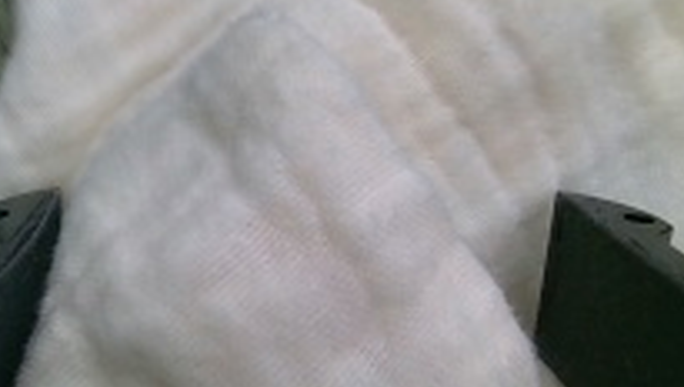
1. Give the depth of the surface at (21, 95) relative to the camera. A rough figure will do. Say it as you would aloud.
One hundred thirteen millimetres
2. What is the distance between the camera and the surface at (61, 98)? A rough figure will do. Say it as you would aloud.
One hundred fourteen millimetres
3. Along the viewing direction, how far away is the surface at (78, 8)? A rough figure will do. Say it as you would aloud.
One hundred seventeen millimetres
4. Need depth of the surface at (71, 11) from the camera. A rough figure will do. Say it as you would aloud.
One hundred seventeen millimetres
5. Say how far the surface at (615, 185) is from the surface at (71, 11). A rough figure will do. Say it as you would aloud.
Ninety-five millimetres
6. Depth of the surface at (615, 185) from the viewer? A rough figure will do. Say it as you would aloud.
One hundred twenty-six millimetres
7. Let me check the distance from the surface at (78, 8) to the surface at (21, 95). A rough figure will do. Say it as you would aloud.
Eighteen millimetres
